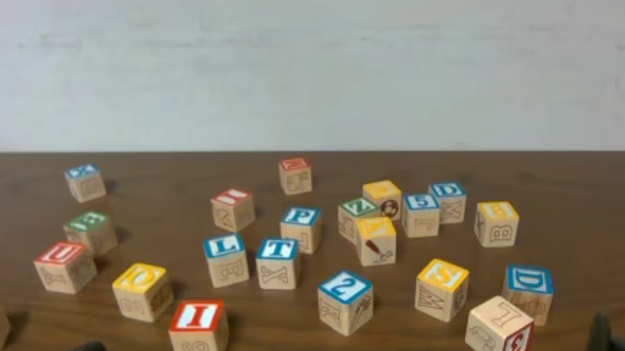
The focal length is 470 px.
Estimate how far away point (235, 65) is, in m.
0.577
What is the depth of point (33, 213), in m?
0.496
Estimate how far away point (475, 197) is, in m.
0.514
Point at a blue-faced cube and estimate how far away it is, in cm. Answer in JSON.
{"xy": [527, 284], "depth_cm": 33.7}
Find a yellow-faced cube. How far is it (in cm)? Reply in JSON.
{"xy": [143, 294], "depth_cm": 33.6}
